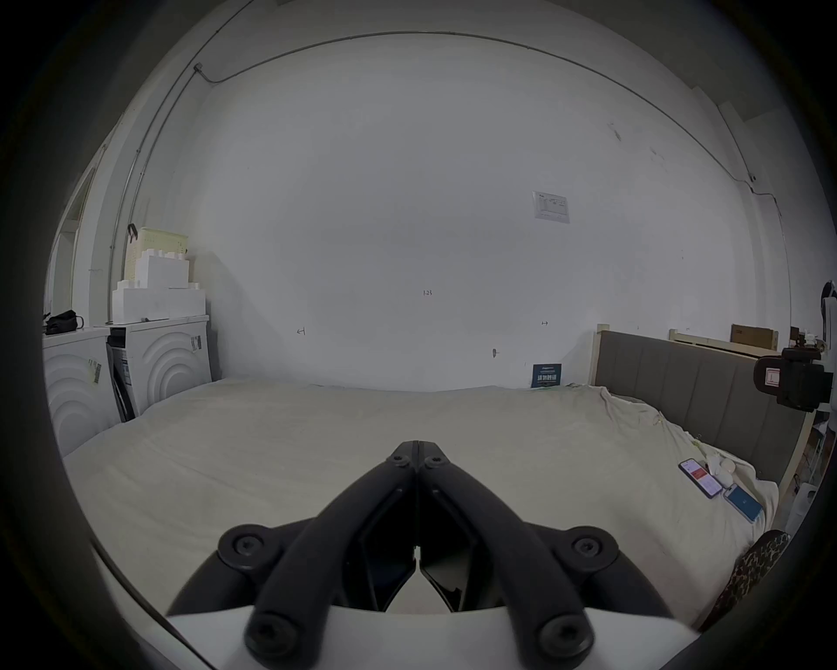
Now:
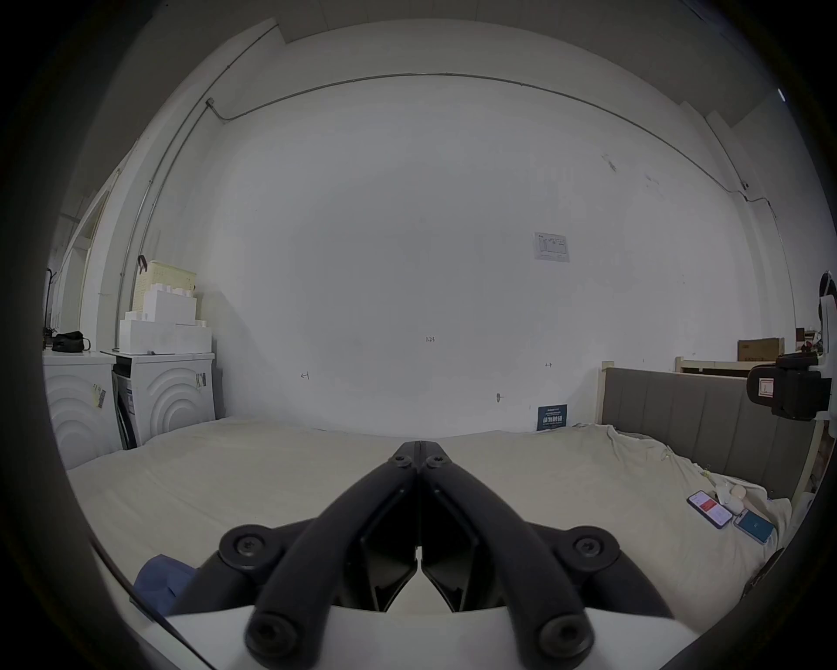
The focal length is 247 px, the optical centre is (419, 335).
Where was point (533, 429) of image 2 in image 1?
[528, 386]
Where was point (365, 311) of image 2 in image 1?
[362, 264]
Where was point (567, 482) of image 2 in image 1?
[562, 437]
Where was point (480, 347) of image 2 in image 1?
[477, 302]
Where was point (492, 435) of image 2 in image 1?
[487, 391]
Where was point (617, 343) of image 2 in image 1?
[613, 308]
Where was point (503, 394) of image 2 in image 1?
[499, 350]
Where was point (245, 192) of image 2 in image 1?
[236, 151]
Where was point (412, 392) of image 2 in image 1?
[409, 346]
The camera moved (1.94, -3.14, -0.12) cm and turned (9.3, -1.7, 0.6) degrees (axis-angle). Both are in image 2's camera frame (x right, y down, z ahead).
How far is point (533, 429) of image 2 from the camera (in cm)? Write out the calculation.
Same point in image 1: (528, 386)
Lens distortion: too large to triangulate
Estimated depth ≈ 113.3 cm
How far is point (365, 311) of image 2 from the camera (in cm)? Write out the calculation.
Same point in image 1: (362, 264)
Lens distortion: small
Without the rotation = (362, 264) rotated by (-9.3, 1.7, -0.6) degrees = (371, 307)
Parallax in x = 371 − 365 = 6 px, too small to triangulate
Estimated depth ≈ 119.4 cm
